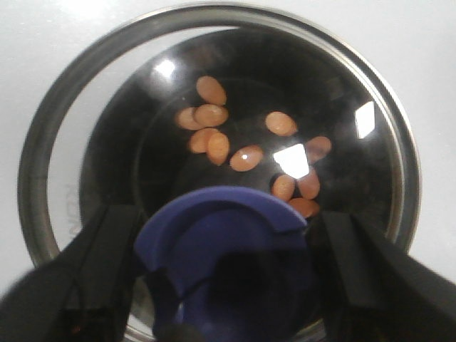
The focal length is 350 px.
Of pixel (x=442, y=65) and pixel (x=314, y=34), pixel (x=314, y=34) is higher.
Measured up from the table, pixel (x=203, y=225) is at 16.5 cm.
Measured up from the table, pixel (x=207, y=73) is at 2.1 cm.
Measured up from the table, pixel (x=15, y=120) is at 0.0 cm.
